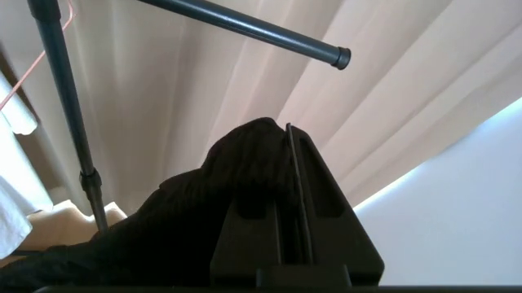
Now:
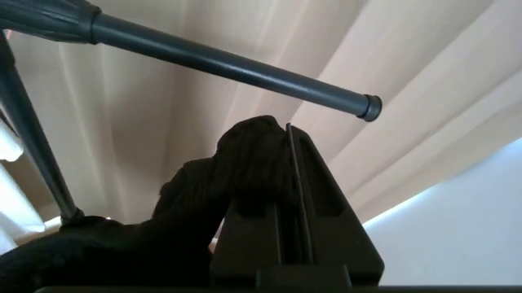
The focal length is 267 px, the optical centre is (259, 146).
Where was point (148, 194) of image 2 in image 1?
[154, 174]
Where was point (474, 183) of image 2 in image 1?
[458, 158]
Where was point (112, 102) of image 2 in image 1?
[124, 79]
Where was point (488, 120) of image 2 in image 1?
[467, 97]
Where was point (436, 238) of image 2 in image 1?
[425, 212]
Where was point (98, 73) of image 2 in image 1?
[112, 51]
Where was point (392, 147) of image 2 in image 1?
[381, 124]
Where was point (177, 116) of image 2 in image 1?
[182, 95]
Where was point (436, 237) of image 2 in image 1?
[425, 211]
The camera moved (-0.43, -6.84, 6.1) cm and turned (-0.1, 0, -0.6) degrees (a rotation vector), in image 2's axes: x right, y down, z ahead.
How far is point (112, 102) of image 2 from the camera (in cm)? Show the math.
Same point in image 1: (124, 79)
Lens distortion: small
Without the rotation = (124, 79) rotated by (0.1, 0, 0.6) degrees = (125, 77)
Shift in y = 77 - 102 = -25 px
Pixels from centre = 77 - 146 = -69 px
Depth = (focal length * move down - pixels from centre * move ahead) / shift = (267 * (-6.84) - (-69) * 6.1) / (-25) = (-1826.28 - (-420.9)) / (-25) = -1405.38 / (-25) = 56.2 cm
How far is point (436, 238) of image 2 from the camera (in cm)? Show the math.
Same point in image 1: (425, 212)
Lens distortion: small
Without the rotation = (425, 212) rotated by (0.1, 0, 0.6) degrees = (424, 213)
Shift in y = 213 - 238 = -25 px
Pixels from centre = 213 - 146 = 67 px
Depth = (focal length * move down - pixels from centre * move ahead) / shift = (267 * (-6.84) - 67 * 6.1) / (-25) = (-1826.28 - 408.7) / (-25) = -2234.98 / (-25) = 89.4 cm
